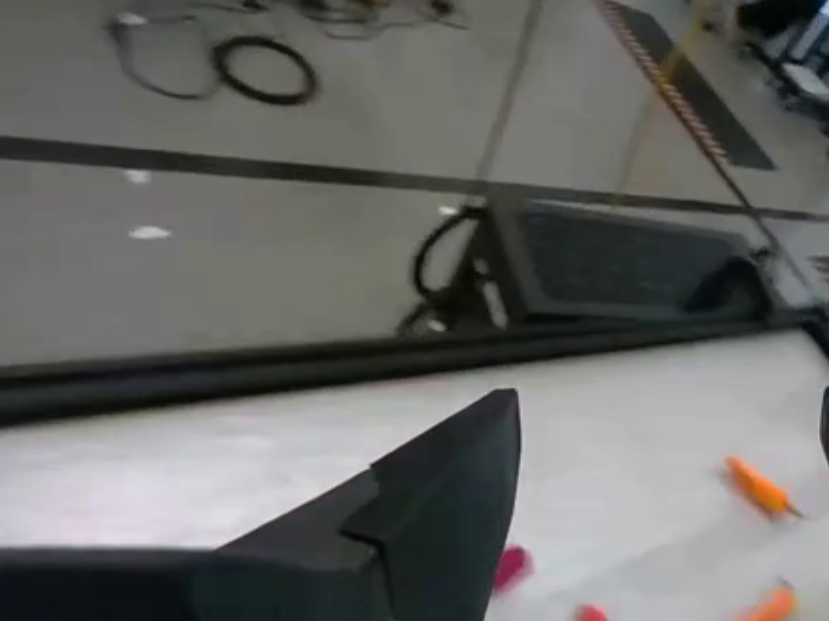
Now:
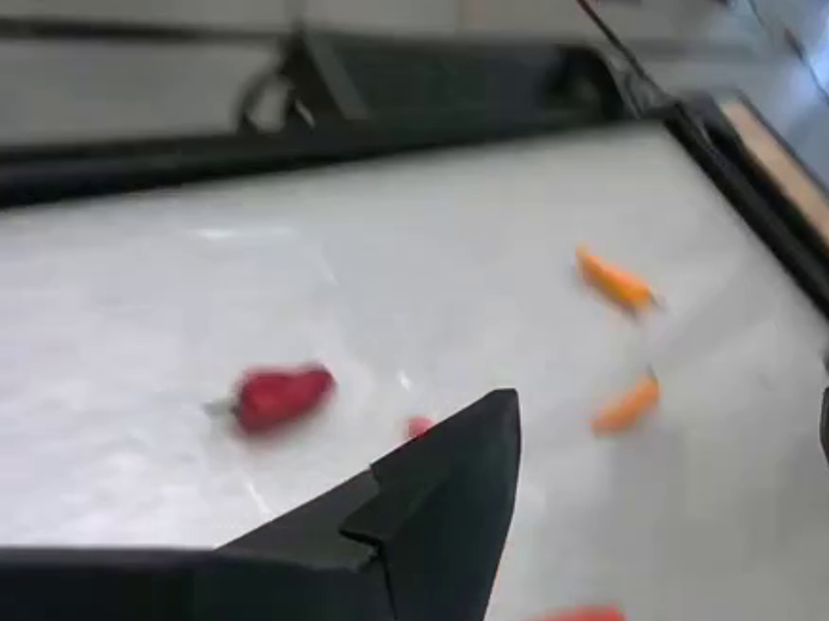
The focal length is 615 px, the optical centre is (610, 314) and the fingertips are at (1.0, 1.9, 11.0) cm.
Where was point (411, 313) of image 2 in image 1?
[583, 507]
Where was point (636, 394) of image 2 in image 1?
[772, 603]
